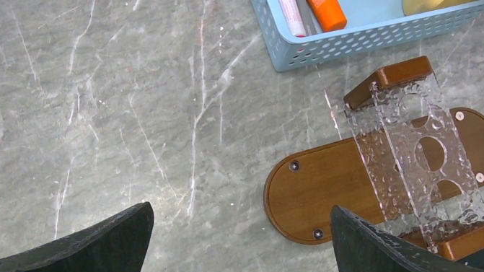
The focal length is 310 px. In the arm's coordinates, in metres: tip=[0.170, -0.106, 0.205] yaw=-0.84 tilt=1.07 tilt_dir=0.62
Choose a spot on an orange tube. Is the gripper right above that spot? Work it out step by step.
Orange tube: pixel (331, 19)
Going straight down, the gripper lands at: (213, 220)
Offset right in the picture: about 0.128 m
Offset up in the picture: about 0.236 m
Picture right, in the arm's axes = (cos(yaw), sin(yaw)) = (cos(-0.84), sin(-0.84)) = (0.667, -0.745)
Picture up, in the arm's axes = (-sin(yaw), cos(yaw)) = (0.745, 0.667)
Move = offset right * picture right + offset up * picture up = 0.128 * (0.667, -0.745) + 0.236 * (0.745, 0.667) = (0.261, 0.062) m
New position = tip + move = (0.170, -0.106) + (0.261, 0.062) = (0.431, -0.044) m
Distance to move = sqrt(0.261^2 + 0.062^2) = 0.268 m
Lined up (within 0.02 m)? 0.268 >= 0.02, so no
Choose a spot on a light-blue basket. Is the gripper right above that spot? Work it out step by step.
Light-blue basket: pixel (380, 28)
Going straight down, the gripper lands at: (213, 220)
Offset right in the picture: about 0.161 m
Offset up in the picture: about 0.199 m
Picture right, in the arm's axes = (cos(yaw), sin(yaw)) = (cos(-0.84), sin(-0.84)) = (0.667, -0.745)
Picture up, in the arm's axes = (-sin(yaw), cos(yaw)) = (0.745, 0.667)
Move = offset right * picture right + offset up * picture up = 0.161 * (0.667, -0.745) + 0.199 * (0.745, 0.667) = (0.256, 0.013) m
New position = tip + move = (0.170, -0.106) + (0.256, 0.013) = (0.426, -0.093) m
Distance to move = sqrt(0.256^2 + 0.013^2) = 0.256 m
Lined up (within 0.02 m)? 0.256 >= 0.02, so no
